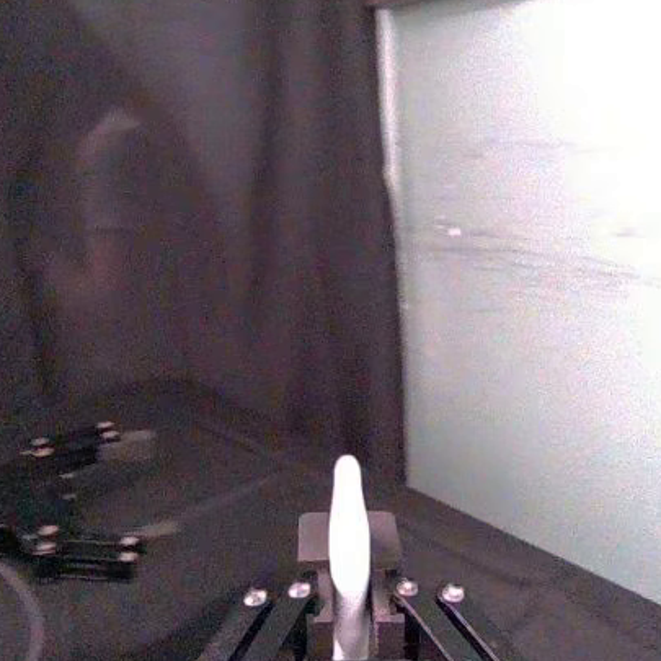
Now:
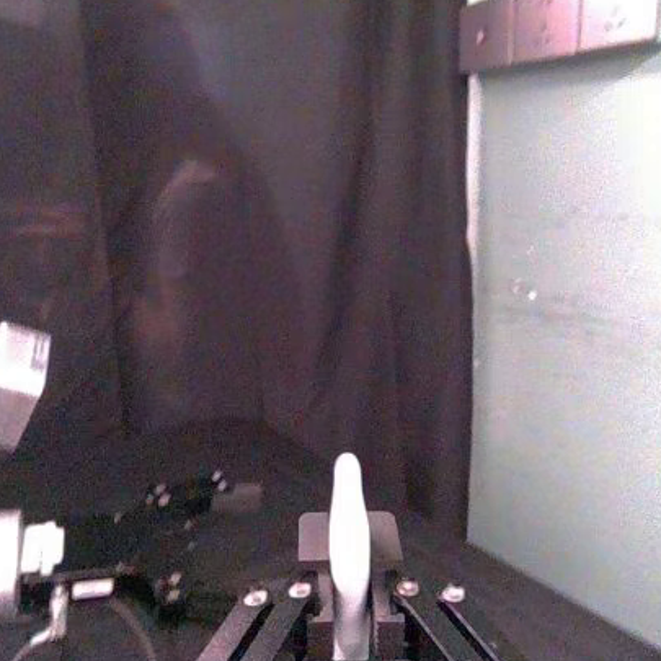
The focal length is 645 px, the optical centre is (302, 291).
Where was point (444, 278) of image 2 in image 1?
[367, 220]
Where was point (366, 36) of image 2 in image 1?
out of view
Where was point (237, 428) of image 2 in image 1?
[164, 389]
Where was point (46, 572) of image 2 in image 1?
out of view
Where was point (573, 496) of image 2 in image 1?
[506, 430]
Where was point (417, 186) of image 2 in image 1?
[332, 128]
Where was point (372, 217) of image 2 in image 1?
[289, 162]
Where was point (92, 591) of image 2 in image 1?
out of view
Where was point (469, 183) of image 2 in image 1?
[386, 122]
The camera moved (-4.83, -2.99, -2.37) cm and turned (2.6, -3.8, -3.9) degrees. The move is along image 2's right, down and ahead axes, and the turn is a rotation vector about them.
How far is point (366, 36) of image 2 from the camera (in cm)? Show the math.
Match in image 1: out of view, so can't triangulate
Estimated depth ≈ 85.9 cm
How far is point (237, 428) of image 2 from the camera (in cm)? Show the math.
Match in image 1: (164, 389)
Lens distortion: small
With the camera's turn undone = (164, 389) rotated by (-2.6, 3.8, 3.9) degrees = (200, 410)
Parallax in x = 200 - 237 = -37 px
Pixels from centre = 200 - 302 = -102 px
Depth = (focal length * move right - pixels from centre * move ahead) / parallax = (645 * (-4.83) - (-102) * (-2.37)) / (-37) = (-3115.35 - 241.74) / (-37) = -3357.09 / (-37) = 90.7 cm
